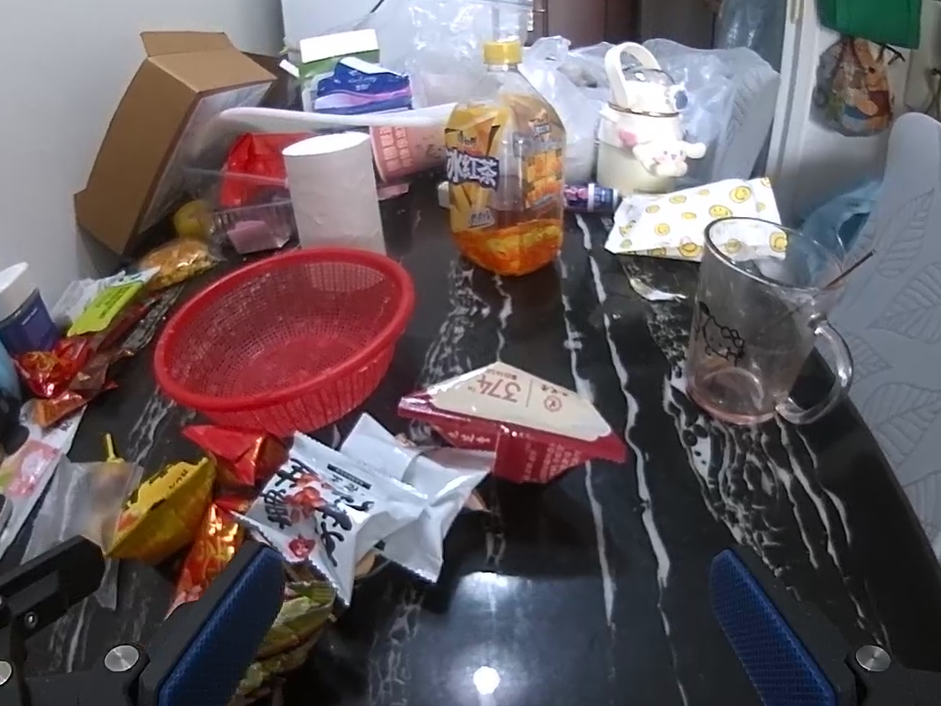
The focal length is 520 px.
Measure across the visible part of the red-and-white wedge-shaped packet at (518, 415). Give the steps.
Actual span ≈ 5.0 cm
Endpoints: (495, 472), (535, 377)
Span in the image = √((535 - 495)² + (472 - 377)²) = 103 px
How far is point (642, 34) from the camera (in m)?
2.951
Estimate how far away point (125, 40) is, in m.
0.462
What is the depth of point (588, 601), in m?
0.224
